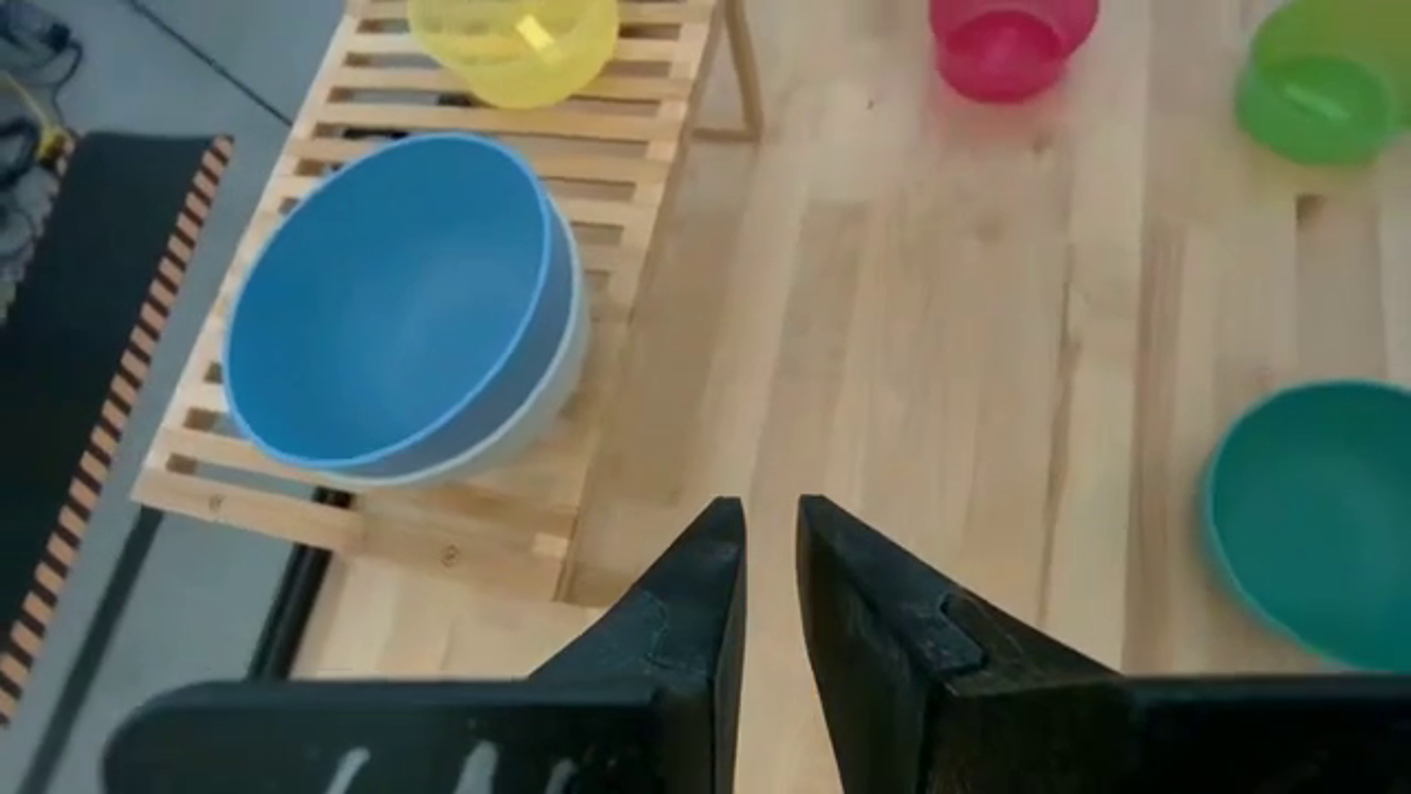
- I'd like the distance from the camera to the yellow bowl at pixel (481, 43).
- approximately 16.1 inches
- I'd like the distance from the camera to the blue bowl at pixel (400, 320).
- approximately 13.2 inches
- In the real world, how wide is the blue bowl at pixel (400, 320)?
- approximately 5.7 inches
